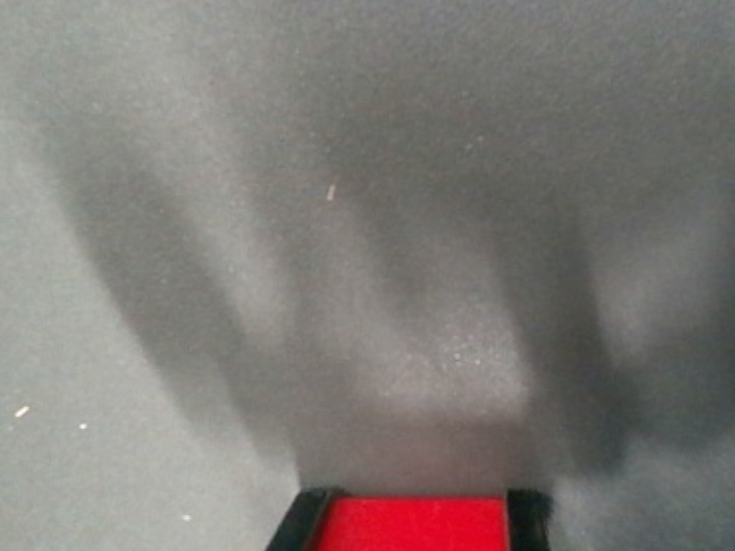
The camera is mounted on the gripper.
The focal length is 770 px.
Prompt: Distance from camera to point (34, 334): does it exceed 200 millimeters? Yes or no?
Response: No.

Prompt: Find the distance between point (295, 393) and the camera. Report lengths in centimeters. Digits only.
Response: 14.9

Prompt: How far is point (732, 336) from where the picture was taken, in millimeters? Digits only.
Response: 132

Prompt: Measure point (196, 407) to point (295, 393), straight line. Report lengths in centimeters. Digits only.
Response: 2.0

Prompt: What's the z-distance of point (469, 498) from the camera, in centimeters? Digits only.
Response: 15.5

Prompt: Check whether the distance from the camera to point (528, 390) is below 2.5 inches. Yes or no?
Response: No.

